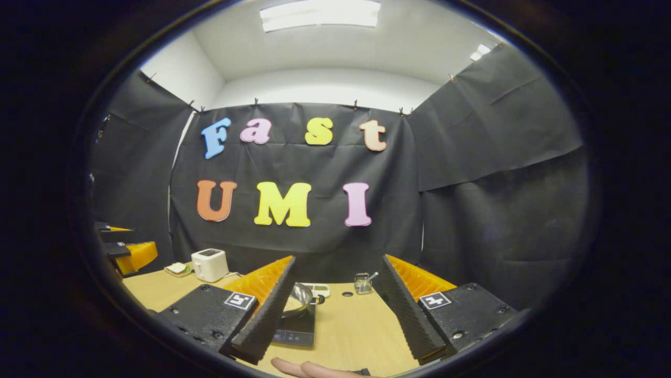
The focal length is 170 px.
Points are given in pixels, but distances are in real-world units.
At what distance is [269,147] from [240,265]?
0.944 meters

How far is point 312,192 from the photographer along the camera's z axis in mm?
1067

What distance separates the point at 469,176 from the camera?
0.626 meters

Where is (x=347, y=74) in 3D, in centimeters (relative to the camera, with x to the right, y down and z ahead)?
(14.6, -197.8, 189.0)

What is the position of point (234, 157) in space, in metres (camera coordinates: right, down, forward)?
(-0.753, -0.294, 1.038)

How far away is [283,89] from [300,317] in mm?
2465

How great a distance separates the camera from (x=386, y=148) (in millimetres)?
1145

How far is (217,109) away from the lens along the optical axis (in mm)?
1105

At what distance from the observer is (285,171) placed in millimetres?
1083

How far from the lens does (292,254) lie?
95.1cm

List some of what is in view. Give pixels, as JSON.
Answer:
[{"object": "pot", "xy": [300, 298]}, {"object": "cooktop", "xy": [296, 329]}]

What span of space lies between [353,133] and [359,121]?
6.26 inches

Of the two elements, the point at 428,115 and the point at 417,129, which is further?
the point at 417,129

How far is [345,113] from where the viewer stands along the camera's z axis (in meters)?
1.251

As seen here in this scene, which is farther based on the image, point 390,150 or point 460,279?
point 390,150

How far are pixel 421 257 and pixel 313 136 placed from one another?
3.970 ft

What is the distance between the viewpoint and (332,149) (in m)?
1.153

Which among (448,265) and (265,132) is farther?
(265,132)
